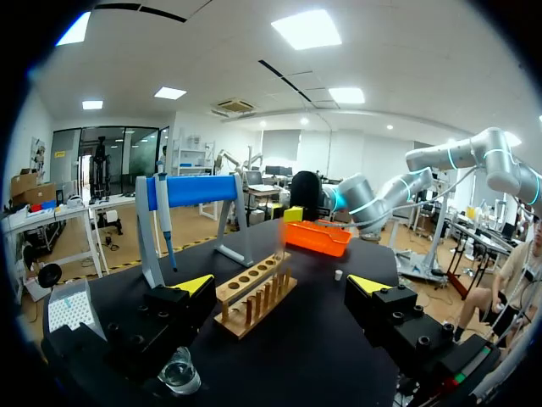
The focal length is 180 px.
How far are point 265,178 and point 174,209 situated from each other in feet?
10.179

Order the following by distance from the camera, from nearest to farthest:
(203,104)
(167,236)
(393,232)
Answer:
(167,236) < (393,232) < (203,104)

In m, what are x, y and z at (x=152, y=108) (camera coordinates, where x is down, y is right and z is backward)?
(-2.706, -3.326, -3.221)

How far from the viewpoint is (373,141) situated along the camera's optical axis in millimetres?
4454

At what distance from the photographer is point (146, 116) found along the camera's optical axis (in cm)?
368.8

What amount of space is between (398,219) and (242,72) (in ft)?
9.883

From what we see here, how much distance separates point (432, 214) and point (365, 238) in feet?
9.225

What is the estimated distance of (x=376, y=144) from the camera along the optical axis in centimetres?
441.8

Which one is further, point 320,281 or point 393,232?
point 393,232

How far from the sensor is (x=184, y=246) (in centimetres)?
213.3

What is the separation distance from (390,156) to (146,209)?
17.999ft

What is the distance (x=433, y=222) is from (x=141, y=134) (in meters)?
8.592

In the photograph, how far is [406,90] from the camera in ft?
5.800

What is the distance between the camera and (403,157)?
4.088m

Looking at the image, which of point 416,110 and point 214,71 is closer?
point 214,71

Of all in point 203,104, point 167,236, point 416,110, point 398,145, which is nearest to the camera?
point 167,236

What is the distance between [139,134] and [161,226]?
19.480 feet

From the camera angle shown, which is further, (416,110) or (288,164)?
(288,164)

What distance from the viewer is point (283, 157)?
6.021 meters

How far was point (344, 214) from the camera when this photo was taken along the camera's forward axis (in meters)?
3.977

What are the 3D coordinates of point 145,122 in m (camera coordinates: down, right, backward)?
(-2.744, -4.113, -3.803)

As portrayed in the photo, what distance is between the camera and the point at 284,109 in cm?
402.2

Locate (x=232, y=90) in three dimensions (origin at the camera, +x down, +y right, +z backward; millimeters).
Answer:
(-2425, -948, -2878)
